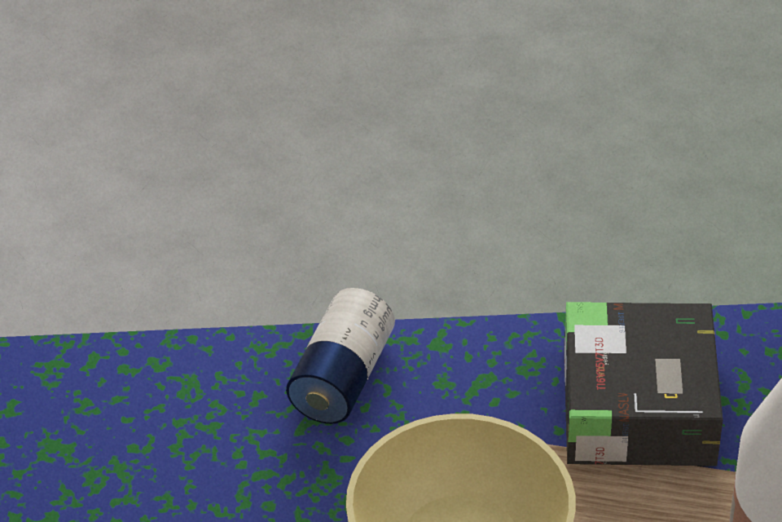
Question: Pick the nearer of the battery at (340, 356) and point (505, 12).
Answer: battery at (340, 356)

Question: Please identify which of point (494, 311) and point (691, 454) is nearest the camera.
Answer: point (691, 454)

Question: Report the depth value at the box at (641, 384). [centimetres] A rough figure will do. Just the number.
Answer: 101

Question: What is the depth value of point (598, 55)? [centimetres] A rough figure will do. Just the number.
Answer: 253

